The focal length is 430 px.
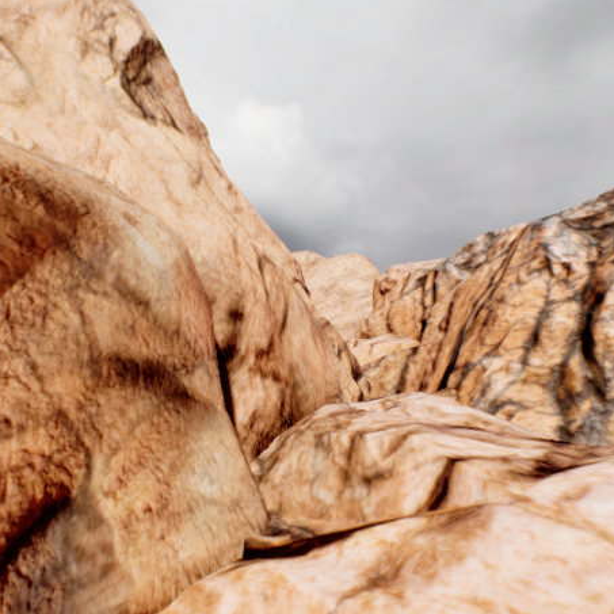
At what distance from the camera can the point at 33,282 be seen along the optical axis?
4.49m

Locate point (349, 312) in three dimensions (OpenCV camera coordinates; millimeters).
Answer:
(4190, 683, 44502)

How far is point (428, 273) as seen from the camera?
35.4 metres

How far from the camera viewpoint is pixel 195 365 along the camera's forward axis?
236 inches

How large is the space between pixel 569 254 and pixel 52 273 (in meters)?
18.6

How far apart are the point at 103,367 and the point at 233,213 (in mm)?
7614

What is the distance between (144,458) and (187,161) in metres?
8.23

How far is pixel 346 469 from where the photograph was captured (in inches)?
228

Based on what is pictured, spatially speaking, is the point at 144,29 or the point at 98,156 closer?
the point at 98,156

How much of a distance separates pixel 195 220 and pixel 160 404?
202 inches

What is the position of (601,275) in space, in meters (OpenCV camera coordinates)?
(9.51, -0.96, 14.52)

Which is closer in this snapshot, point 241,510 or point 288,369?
point 241,510

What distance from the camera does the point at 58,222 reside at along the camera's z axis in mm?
4818

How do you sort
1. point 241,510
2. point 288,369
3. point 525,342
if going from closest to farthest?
point 241,510 < point 288,369 < point 525,342

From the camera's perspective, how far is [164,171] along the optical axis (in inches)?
382

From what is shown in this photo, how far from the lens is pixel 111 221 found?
5296 mm

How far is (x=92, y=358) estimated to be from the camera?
4.62 metres

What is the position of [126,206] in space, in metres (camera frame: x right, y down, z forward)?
(-2.36, -1.29, 5.65)

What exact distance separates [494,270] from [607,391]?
10.2 meters

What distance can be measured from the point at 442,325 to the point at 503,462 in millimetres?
20731

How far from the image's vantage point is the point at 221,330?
25.9 ft

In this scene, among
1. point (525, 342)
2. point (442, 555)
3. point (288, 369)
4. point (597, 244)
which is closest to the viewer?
point (442, 555)

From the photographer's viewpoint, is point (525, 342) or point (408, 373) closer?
point (525, 342)
